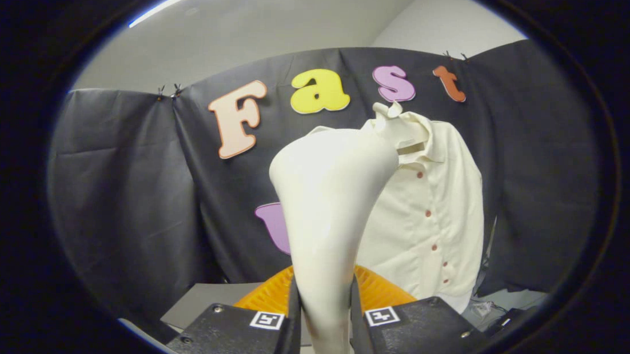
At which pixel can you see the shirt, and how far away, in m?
(433, 213), 0.322 m

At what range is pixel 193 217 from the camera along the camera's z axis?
1.966ft

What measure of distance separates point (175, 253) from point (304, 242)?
2.334 ft

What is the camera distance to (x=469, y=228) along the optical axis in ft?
1.062

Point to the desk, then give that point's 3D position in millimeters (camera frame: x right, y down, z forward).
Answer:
(200, 304), at (-364, 439, 356)

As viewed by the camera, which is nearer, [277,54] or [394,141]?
[394,141]

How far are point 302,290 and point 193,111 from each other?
90.9 cm

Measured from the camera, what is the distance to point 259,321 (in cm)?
5.2

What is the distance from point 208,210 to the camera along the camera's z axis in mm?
645

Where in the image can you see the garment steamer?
(330, 213)

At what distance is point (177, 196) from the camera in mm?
581

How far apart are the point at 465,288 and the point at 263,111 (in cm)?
99.2

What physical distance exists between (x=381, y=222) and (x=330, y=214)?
26.8 cm

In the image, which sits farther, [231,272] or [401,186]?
[231,272]

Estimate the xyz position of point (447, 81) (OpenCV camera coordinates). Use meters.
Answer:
(0.710, -0.617, 0.698)

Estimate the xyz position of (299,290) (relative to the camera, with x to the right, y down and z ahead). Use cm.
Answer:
(-1.1, 8.1, 9.6)

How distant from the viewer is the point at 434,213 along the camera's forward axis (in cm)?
32.2

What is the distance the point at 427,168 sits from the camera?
1.099 feet

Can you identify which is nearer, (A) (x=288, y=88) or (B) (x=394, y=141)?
(B) (x=394, y=141)

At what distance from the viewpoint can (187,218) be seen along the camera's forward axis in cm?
58.1
